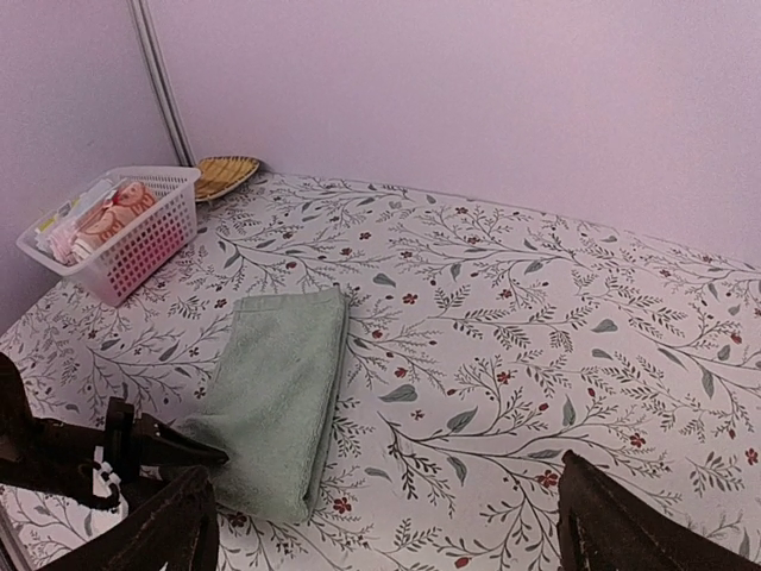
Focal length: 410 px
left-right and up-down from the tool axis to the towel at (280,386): 97 mm left, 157 mm down
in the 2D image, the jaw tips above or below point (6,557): above
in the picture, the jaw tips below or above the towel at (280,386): below
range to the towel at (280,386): 367 mm
